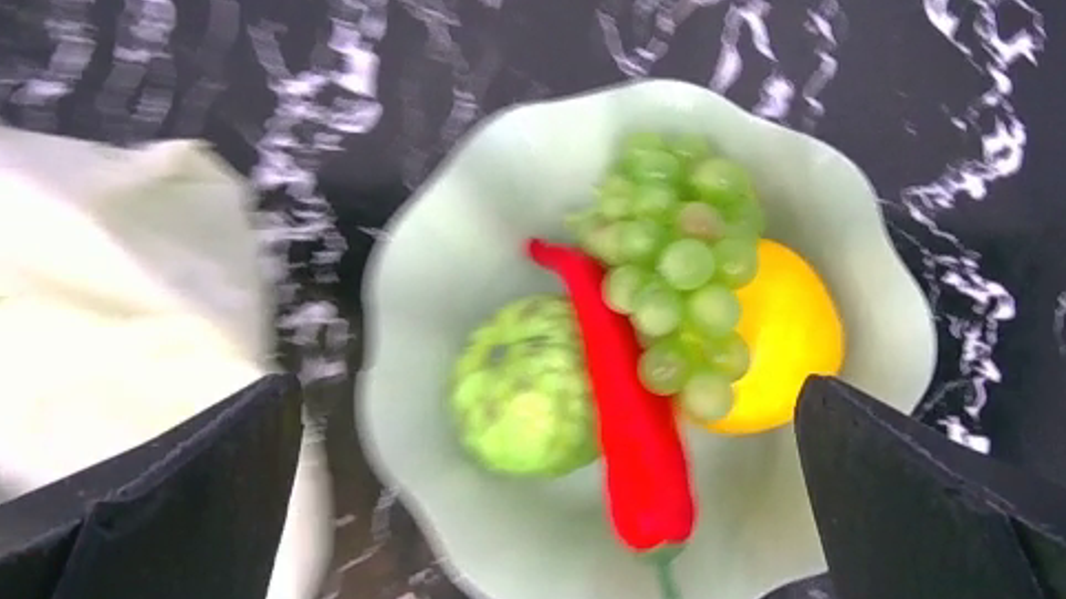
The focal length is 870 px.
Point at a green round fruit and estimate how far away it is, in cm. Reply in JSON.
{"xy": [516, 387], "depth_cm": 34.0}
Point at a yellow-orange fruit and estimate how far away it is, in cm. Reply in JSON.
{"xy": [788, 337], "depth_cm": 32.6}
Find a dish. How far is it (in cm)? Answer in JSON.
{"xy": [505, 544], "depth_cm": 35.3}
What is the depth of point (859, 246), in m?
0.344
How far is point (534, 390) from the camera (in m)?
0.338
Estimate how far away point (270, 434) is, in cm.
13.3
